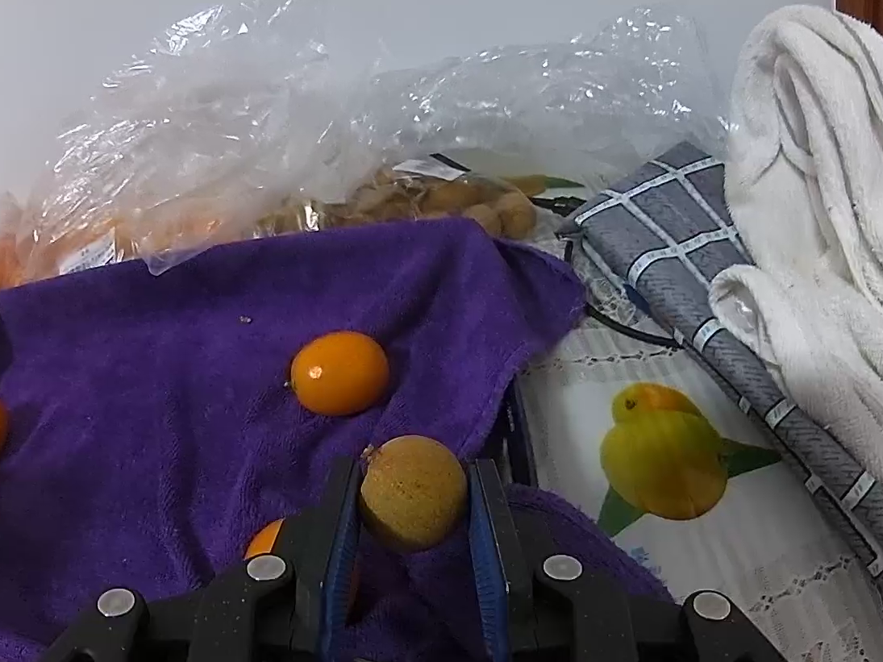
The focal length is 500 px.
the round yellow-brown fruit near <414, 505> how wide
a: 0.5 in
b: 0.9 in
c: 0.3 in
b
If you stretched a string from the kumquat near <342, 373> straight to the grey checked cloth near <822, 447>, how long would it be?
a: 6.9 in
b: 3.4 in
a
